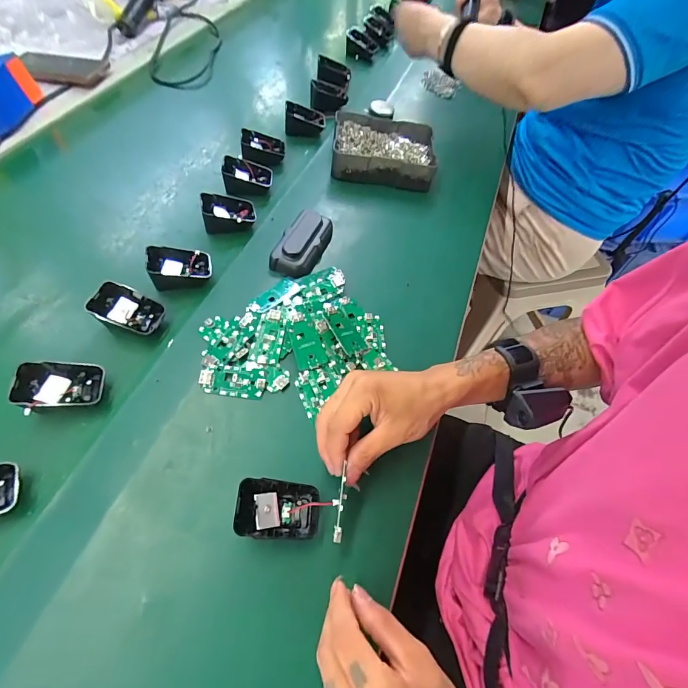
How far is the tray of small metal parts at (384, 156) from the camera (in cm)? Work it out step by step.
Edges: (332, 146), (437, 161)
True size ~ 16.7 cm
Apparent size = sqrt((437 - 332)**2 + (161 - 146)**2) = 106 px
Focal length ~ 380 px
Distance = focal length * true size / apparent size = 380 * 16.7 / 106 = 59.9 cm
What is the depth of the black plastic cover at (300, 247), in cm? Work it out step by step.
Edges: (322, 215), (282, 276)
True size ~ 9.4 cm
Apparent size = sqrt((322 - 282)**2 + (276 - 215)**2) = 73 px
Distance = focal length * true size / apparent size = 380 * 9.4 / 73 = 48.9 cm
